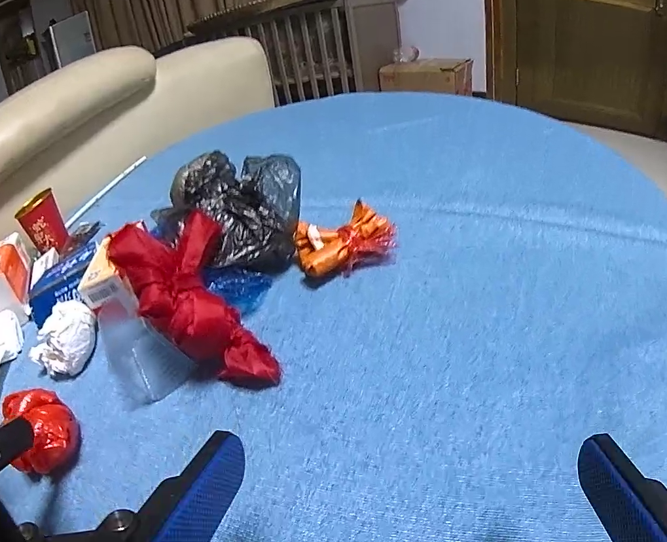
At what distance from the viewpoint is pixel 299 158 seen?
1.637 ft

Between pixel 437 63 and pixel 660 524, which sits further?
pixel 437 63

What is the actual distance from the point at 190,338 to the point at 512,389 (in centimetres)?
17.4

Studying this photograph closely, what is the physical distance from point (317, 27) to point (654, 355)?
216.8 centimetres

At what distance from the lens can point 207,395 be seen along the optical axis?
231 millimetres

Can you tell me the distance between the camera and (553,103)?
6.978 feet

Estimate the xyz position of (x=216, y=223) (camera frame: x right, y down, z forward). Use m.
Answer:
(-0.076, -0.032, 0.255)

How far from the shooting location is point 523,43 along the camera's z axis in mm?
1992

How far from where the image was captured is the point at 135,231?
21.1 centimetres

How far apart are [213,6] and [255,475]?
3.431 metres

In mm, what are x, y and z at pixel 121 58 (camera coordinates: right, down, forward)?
(-429, -417, 630)

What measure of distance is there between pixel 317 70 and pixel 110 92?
1621 mm

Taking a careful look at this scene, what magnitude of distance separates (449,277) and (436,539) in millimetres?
172

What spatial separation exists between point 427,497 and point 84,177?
0.754 m

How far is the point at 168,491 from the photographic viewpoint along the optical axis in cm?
7.7

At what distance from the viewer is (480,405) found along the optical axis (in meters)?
0.185

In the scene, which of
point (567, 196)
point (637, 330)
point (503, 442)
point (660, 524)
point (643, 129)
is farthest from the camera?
point (643, 129)

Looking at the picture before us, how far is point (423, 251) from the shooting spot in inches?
11.56

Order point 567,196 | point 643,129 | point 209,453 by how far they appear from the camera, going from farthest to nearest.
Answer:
point 643,129 → point 567,196 → point 209,453

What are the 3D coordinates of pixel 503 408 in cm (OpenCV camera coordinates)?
(8.4, 6.8, 18.0)

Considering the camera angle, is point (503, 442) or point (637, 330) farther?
point (637, 330)

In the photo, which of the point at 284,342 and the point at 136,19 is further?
the point at 136,19

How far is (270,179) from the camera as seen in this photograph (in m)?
0.294
